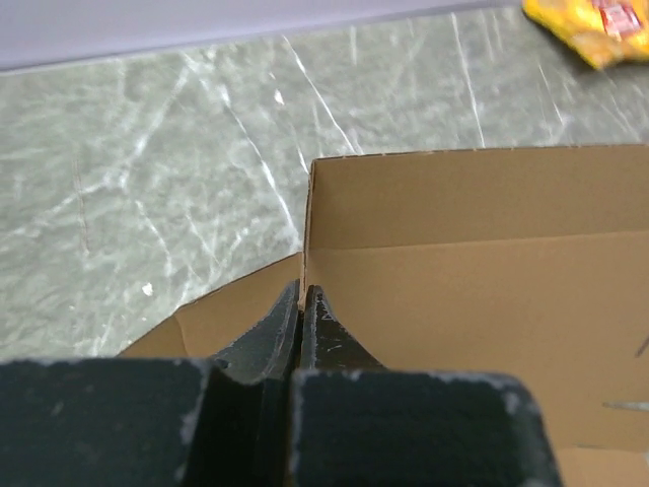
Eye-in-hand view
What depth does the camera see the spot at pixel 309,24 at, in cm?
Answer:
The camera is 49.6 centimetres from the spot at pixel 309,24.
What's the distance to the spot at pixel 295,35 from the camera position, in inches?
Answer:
19.2 inches from the camera.
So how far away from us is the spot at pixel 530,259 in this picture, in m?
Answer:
The depth is 0.219 metres.
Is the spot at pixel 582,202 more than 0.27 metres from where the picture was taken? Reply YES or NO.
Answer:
NO
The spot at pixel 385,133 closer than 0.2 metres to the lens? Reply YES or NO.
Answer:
NO
